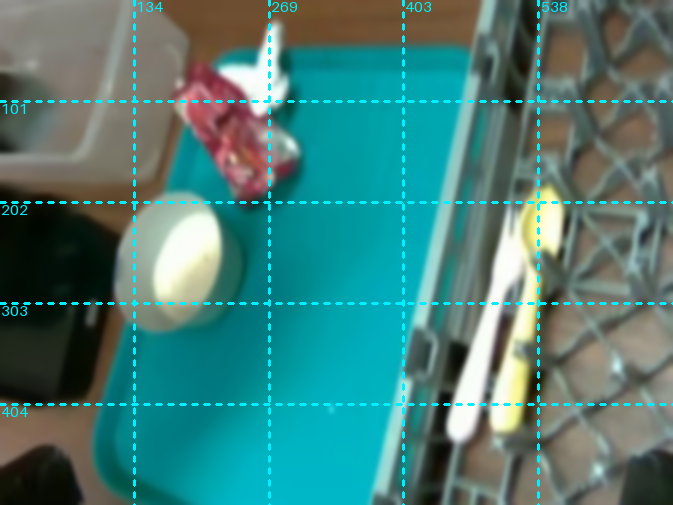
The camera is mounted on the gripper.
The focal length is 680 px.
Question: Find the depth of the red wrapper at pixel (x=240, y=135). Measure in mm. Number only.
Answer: 573

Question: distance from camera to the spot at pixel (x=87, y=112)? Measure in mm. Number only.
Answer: 751

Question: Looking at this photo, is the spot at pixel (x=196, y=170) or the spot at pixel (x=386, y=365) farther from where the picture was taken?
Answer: spot at pixel (x=196, y=170)

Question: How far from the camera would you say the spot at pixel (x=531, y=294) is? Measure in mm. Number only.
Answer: 432

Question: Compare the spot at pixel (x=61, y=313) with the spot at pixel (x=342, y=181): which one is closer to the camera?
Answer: spot at pixel (x=61, y=313)

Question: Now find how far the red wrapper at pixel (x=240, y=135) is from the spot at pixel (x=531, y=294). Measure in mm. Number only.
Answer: 279

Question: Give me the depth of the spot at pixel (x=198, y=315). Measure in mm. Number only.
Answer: 565

